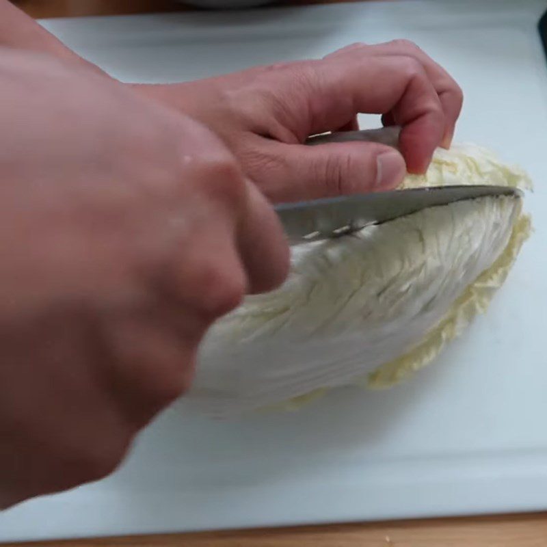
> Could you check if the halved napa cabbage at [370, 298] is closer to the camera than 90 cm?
Yes
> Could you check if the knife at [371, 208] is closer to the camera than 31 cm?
No
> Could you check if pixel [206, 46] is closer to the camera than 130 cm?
Yes
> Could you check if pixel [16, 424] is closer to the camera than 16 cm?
No
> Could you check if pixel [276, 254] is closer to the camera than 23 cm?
No
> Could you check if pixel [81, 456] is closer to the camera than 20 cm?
No
